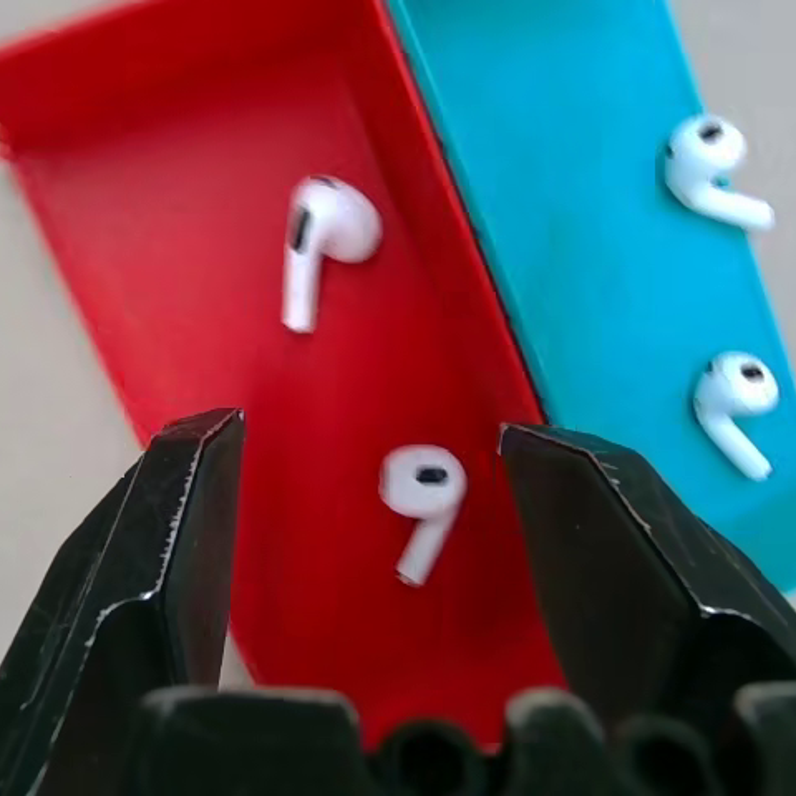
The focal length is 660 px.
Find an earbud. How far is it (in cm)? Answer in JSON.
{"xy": [707, 148], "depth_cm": 13.8}
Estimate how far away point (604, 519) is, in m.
0.073
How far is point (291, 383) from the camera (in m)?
0.137
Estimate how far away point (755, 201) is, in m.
0.145
